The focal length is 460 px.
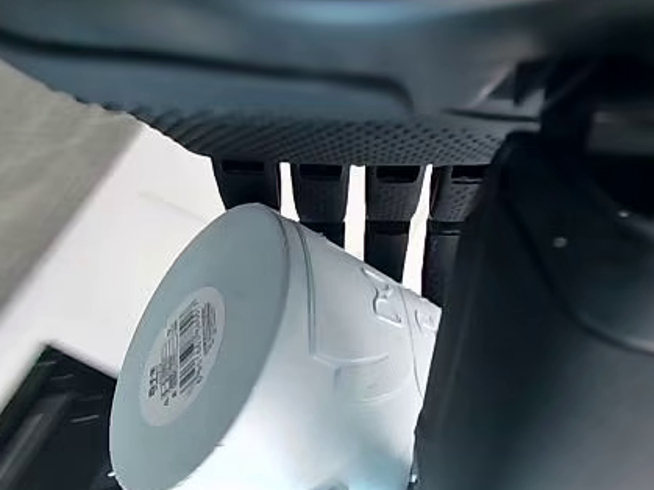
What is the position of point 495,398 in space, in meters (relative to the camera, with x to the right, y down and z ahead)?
(0.020, 0.018, 0.053)

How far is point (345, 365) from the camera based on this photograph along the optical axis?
91 mm

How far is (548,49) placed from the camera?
1.87 inches

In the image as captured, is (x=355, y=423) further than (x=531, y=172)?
Yes

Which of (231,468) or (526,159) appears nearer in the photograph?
(526,159)

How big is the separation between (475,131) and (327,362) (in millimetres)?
49

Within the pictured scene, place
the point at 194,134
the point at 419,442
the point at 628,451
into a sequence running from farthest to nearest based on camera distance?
1. the point at 194,134
2. the point at 419,442
3. the point at 628,451

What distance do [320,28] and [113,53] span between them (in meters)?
0.024

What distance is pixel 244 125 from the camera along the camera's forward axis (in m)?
0.086

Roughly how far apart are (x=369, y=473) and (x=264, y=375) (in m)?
0.031

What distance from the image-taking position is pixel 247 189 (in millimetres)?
133

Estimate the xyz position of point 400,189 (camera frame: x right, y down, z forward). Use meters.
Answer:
(0.021, -0.016, 0.134)

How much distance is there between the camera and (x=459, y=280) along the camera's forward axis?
0.196 feet

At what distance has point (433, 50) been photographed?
50 mm

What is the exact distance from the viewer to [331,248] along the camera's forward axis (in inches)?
4.24

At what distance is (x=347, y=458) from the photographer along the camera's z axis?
88 mm

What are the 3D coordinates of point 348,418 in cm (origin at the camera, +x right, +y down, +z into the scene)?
(0.4, 3.4, 8.8)

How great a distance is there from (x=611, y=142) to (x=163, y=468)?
0.304ft

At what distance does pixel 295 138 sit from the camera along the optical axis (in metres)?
0.089

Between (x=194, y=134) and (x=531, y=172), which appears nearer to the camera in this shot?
(x=531, y=172)

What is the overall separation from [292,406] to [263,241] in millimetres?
37

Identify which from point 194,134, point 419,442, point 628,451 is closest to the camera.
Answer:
point 628,451

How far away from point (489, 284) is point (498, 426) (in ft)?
0.057
